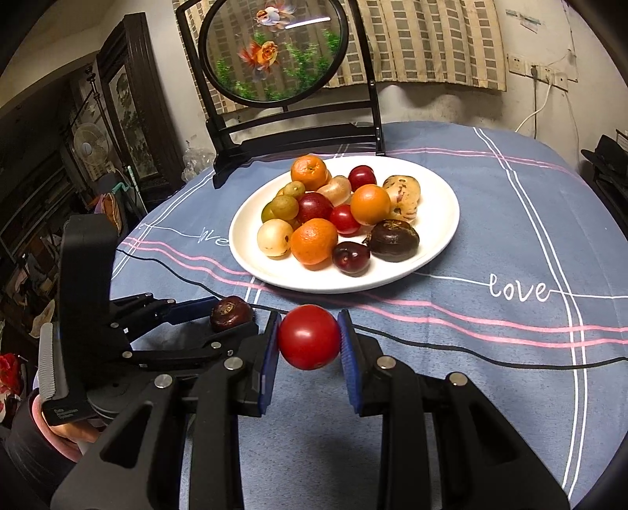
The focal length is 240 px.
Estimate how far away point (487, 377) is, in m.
0.114
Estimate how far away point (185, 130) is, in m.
1.277
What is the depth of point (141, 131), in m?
1.128
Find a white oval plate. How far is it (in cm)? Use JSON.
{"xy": [440, 220], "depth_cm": 21.6}
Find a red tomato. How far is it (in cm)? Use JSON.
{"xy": [309, 337], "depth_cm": 10.3}
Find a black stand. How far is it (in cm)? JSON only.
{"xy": [298, 133], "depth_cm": 43.6}
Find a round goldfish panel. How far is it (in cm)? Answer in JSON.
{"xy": [271, 51], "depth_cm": 31.9}
